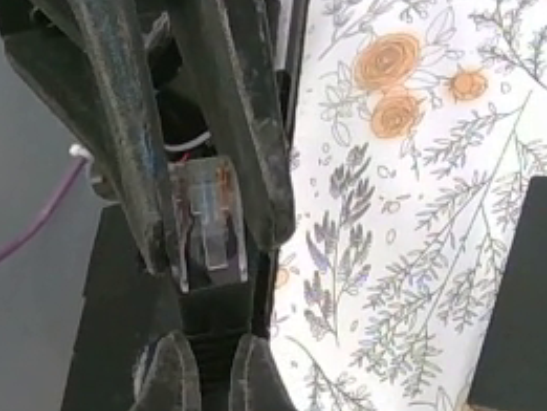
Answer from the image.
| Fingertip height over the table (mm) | 200 |
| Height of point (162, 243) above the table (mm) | 228 |
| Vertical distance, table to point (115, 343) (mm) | 0 |
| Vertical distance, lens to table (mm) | 312 |
